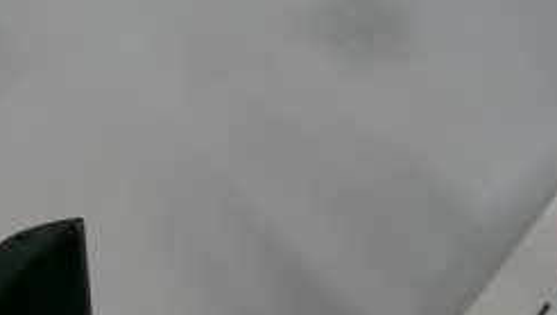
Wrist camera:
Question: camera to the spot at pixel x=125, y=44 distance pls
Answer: Roughly 29.1 cm.

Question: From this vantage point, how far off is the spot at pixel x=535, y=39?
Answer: 28.0 cm or so.

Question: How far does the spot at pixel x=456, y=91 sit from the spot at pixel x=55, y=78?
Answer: About 22.1 cm apart.

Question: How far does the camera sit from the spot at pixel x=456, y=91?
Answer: Approximately 26.4 cm.

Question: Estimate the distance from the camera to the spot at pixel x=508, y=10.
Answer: Roughly 29.1 cm from the viewpoint.

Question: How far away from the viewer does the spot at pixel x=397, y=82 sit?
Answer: The spot at pixel x=397, y=82 sits about 26.9 cm away.

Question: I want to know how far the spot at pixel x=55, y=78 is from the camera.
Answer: The depth is 28.1 cm.

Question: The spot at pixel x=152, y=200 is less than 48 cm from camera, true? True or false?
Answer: True.

